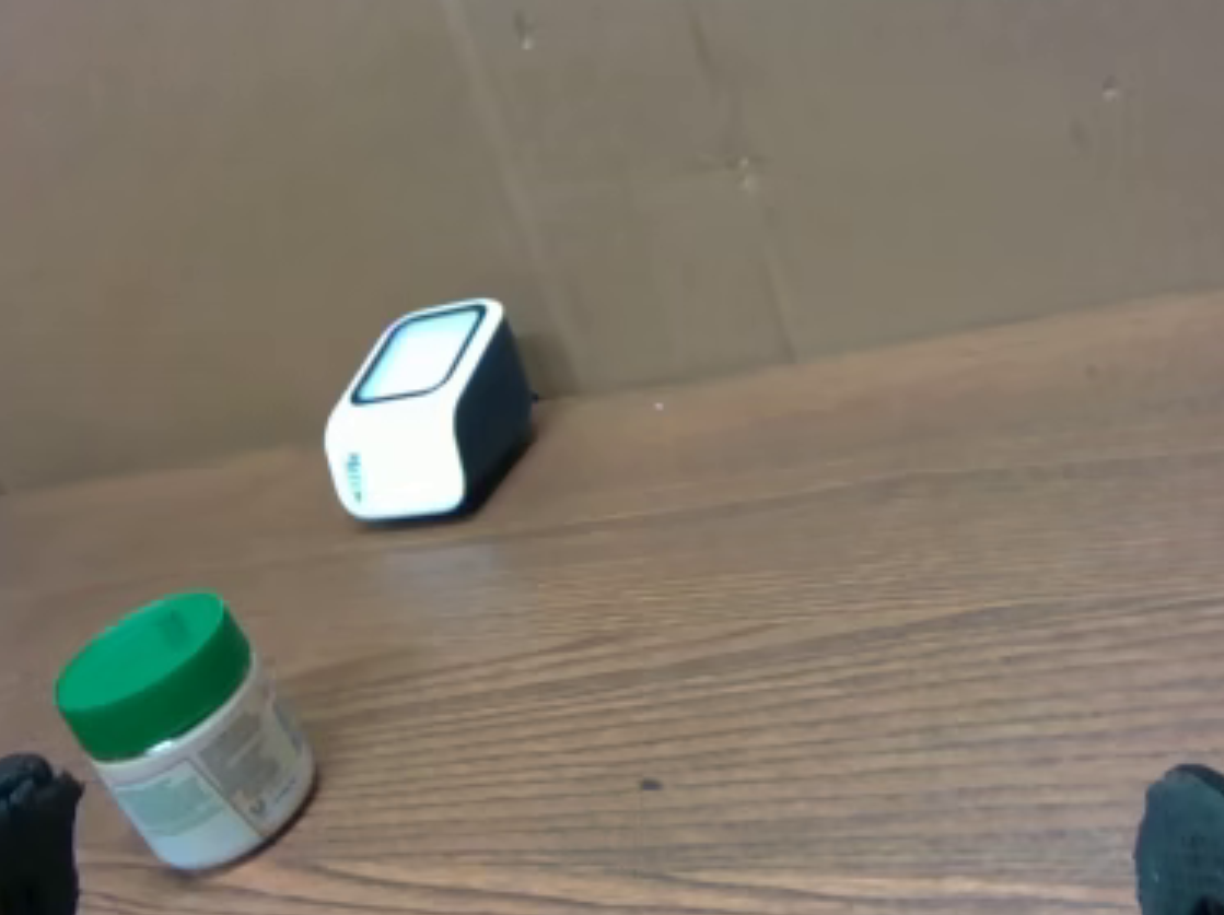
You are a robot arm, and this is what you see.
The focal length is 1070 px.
The estimated depth of the jar from the camera is 365 millimetres.
Based on the photo, the length of the jar is estimated at 100 millimetres.
